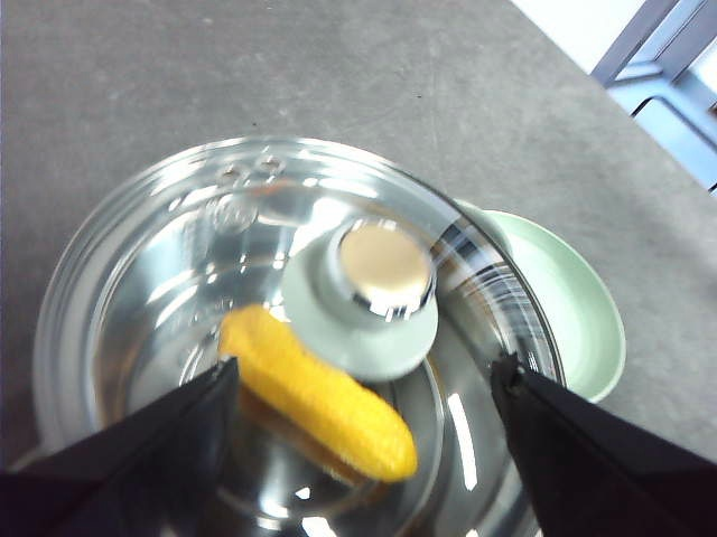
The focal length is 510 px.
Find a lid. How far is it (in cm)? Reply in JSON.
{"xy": [197, 239], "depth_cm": 28.2}
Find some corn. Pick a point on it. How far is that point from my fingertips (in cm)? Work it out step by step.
Where the fingertips would meet: at (366, 371), depth ≈ 13.3 cm
Corn: at (312, 392), depth ≈ 27.5 cm
Ahead = object depth − fingertip depth = 27.5 − 13.3 = 14.2 cm
Right of the fingertips ≈ -3.0 cm
Down from the fingertips ≈ 4.0 cm
Total distance = √(ahead² + right² + down²) = √(14.2² + (-3.0)² + 4.0²) = 15.1 cm
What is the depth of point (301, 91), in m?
0.562
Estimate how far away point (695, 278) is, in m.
0.614
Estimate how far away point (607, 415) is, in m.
0.097
